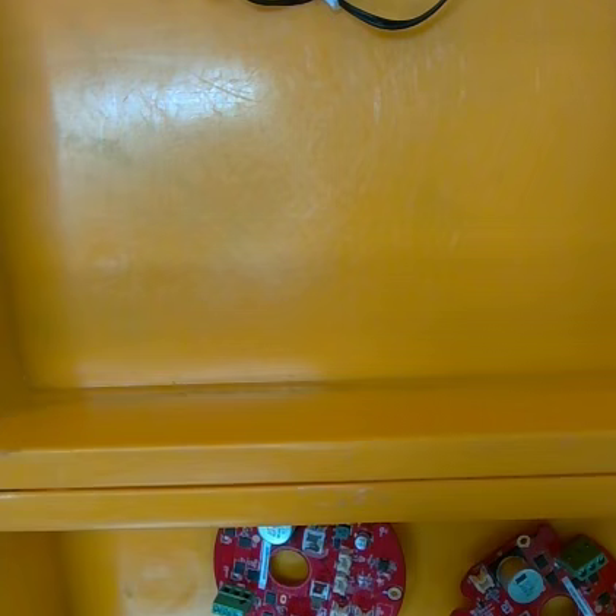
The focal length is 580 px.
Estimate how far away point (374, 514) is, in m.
0.200
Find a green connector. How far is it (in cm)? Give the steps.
Pixel: (234, 603)
Endpoints: (217, 596), (251, 608)
Apparent span = √((251 − 217)² + (608 − 596)²) = 36 px
Physical span ≈ 1.7 cm
Depth = focal length × physical span / apparent span = 580 × 1.7 / 36 = 27.4 cm
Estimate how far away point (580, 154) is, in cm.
22.9
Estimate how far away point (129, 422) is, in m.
0.218
